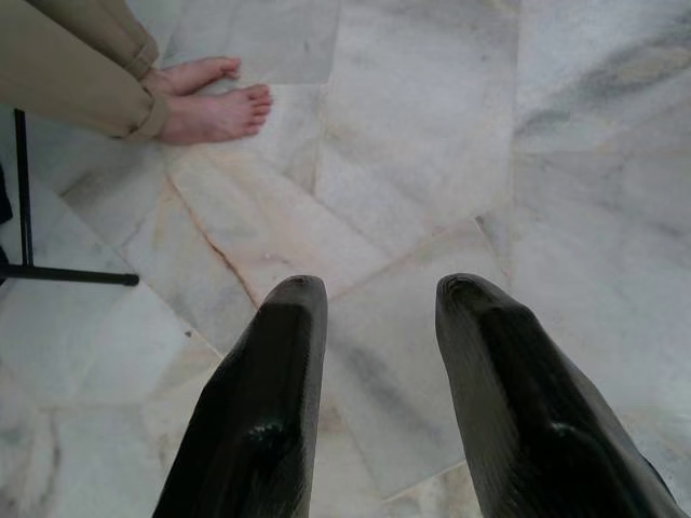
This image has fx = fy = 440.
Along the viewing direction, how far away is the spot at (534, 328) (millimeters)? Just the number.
69

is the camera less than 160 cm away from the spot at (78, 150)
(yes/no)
Yes

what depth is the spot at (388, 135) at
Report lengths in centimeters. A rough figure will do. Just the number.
77

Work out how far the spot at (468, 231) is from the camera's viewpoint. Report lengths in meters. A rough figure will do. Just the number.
0.71

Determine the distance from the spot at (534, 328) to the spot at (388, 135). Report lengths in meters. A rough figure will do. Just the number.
0.73

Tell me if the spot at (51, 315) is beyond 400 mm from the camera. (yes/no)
Yes

